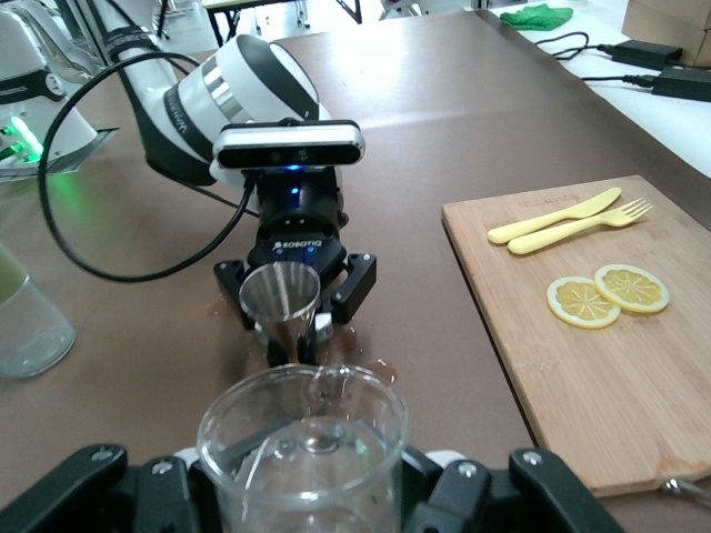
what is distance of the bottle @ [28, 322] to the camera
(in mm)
396 mm.
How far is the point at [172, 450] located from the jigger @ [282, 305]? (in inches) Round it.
7 in.
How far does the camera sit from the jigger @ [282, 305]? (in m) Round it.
0.27 m.
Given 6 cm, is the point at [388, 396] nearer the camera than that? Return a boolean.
False
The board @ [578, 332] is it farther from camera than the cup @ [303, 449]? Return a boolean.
True
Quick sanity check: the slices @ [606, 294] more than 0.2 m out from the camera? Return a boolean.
True
